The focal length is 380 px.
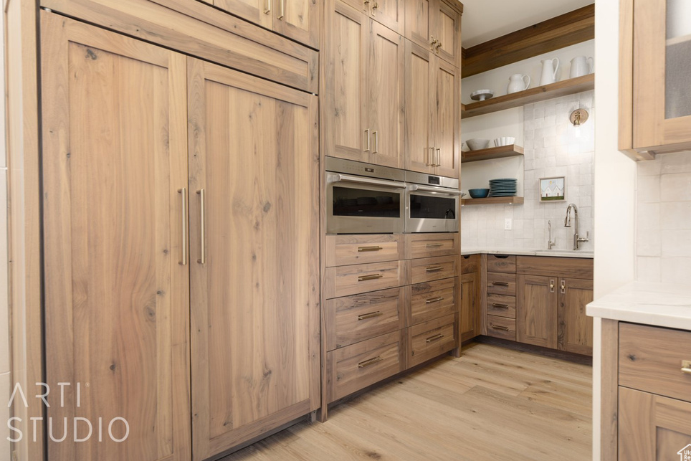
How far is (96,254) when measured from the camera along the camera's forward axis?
1297 millimetres

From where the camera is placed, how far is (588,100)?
3461mm

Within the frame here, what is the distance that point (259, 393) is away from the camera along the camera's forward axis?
5.83 ft

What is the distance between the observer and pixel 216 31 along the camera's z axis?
63.3 inches

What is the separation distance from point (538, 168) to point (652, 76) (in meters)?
2.72

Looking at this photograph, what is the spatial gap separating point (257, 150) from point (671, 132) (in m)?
1.52

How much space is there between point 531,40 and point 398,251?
2.56 metres

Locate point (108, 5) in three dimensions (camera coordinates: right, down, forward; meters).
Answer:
(-0.83, -0.78, 1.31)

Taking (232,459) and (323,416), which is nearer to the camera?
(232,459)

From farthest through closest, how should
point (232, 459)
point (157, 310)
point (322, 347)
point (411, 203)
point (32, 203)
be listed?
point (411, 203) → point (322, 347) → point (232, 459) → point (157, 310) → point (32, 203)

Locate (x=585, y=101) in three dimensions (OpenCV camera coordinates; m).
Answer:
(2.18, -1.18, 3.47)

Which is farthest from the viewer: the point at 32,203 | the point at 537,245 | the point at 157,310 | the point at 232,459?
the point at 537,245

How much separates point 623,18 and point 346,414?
2.18 meters

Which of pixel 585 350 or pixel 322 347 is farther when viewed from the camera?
pixel 585 350

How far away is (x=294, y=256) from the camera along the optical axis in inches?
76.2

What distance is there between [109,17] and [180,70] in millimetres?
271

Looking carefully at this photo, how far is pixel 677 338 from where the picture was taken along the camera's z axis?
3.17 feet

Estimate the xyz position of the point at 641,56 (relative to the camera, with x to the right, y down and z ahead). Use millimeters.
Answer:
(912, -536, 1175)

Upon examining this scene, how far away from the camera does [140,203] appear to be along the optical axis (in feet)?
4.57

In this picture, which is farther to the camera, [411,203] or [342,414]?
[411,203]

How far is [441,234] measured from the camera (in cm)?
298

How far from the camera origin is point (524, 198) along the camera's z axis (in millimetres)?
3790

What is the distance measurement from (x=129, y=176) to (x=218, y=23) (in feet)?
2.52
